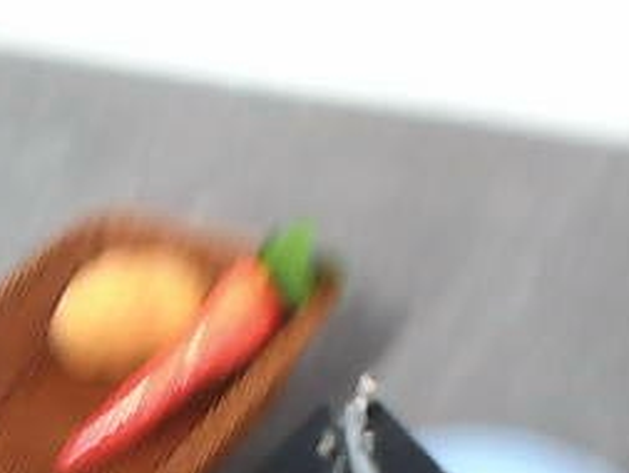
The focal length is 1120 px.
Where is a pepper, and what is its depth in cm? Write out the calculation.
Position in the image: (269, 280)
Edge pixels: (101, 461), (312, 236)
Apparent size = sqrt((312 - 101)**2 + (461 - 236)**2) = 308 px
Real size ~ 16.5 cm
Depth = focal length * real size / apparent size = 1120 * 16.5 / 308 = 60.0 cm
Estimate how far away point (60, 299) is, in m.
0.659
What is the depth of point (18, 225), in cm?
84.1
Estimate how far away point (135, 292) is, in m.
0.640
